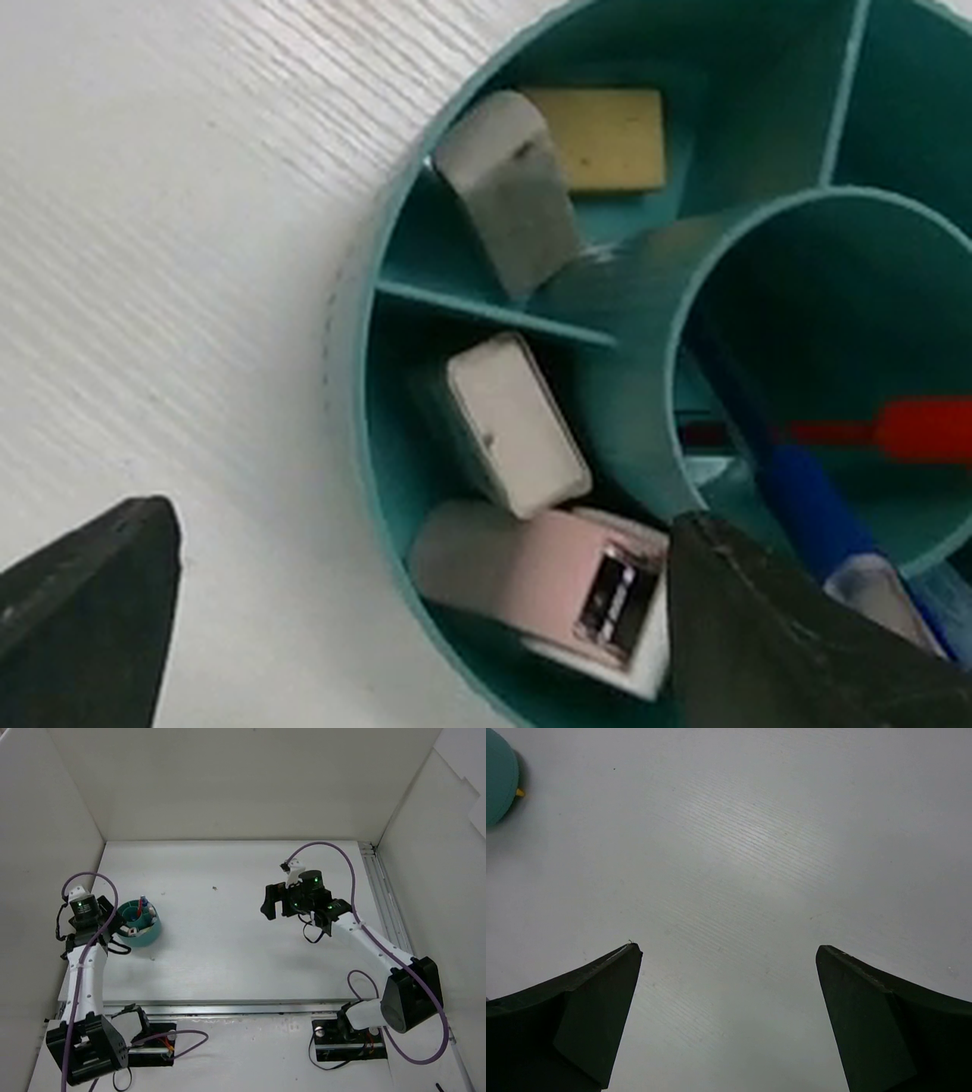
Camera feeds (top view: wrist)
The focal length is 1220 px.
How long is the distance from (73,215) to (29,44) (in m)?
0.040

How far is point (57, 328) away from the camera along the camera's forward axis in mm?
275

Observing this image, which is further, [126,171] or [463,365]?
[126,171]

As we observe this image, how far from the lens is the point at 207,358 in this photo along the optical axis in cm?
28.2

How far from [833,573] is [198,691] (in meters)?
0.163

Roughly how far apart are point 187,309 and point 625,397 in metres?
0.125

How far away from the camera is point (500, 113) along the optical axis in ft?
0.703

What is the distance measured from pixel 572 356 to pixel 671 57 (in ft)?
0.242

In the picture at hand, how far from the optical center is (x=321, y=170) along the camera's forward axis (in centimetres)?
28.8

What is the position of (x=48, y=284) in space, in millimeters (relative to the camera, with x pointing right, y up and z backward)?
(-99, 18, -275)

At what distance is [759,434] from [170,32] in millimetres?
164

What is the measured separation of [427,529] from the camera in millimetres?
249

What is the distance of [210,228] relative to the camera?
11.12 inches

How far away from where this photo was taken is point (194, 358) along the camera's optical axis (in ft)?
0.925

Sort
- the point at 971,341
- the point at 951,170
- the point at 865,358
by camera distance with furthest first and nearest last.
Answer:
the point at 951,170
the point at 865,358
the point at 971,341

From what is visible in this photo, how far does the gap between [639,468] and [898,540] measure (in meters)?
0.044

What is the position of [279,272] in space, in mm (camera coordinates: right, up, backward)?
(-49, 21, -286)

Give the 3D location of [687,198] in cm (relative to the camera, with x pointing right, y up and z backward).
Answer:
(4.4, 3.7, -27.1)

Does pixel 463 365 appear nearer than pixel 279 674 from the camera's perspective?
Yes

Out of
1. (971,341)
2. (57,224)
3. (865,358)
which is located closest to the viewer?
(971,341)

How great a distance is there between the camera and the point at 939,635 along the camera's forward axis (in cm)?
18.9

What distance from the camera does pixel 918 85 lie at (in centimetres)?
23.2

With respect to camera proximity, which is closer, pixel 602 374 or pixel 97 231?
pixel 602 374
